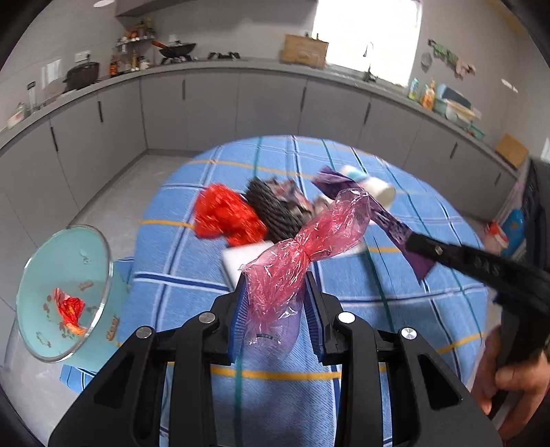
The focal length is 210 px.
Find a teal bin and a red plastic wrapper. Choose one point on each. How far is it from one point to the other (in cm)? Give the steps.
Teal bin: pixel (96, 278), depth ≈ 18.8 cm
Red plastic wrapper: pixel (222, 211), depth ≈ 22.8 cm
Offset in the image plane ≈ 18.3 cm
Depth offset = 22.8 - 18.8 = 4.0 cm
Total distance = √(offset in the image plane² + depth offset²) = √(18.3² + 4.0²) = 18.7 cm
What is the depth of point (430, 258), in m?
0.141
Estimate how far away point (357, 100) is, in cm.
112.1
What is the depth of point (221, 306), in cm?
8.8
